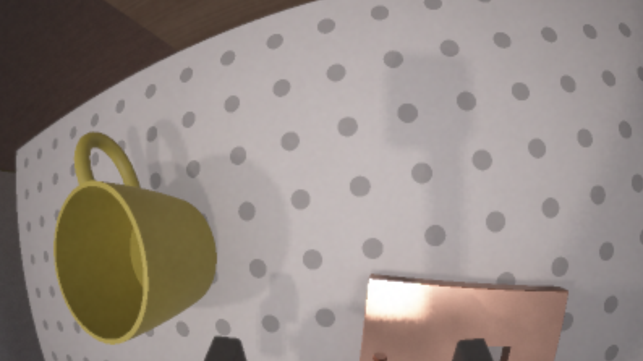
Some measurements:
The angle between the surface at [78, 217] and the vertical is 2°.
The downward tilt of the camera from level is 75°.
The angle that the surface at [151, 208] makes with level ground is 87°.
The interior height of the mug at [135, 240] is 0.059 m.
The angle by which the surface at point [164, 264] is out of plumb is 2°.
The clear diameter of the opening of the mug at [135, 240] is 0.074 m.
